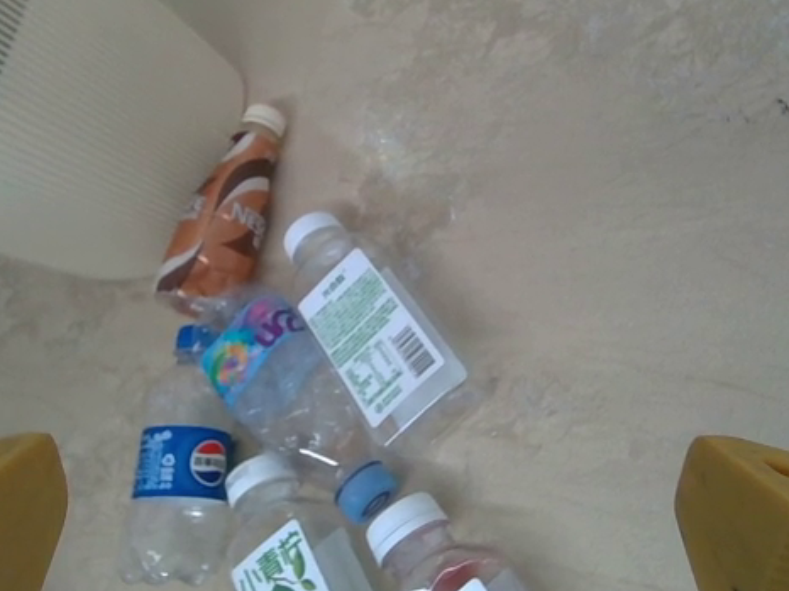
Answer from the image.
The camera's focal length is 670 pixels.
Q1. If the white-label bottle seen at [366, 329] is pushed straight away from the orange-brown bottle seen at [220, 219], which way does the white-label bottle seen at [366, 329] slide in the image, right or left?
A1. Right.

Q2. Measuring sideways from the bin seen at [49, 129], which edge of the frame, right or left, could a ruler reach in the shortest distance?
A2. Left.

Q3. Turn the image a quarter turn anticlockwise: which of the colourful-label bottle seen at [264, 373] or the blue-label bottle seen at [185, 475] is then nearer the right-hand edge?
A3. The blue-label bottle.

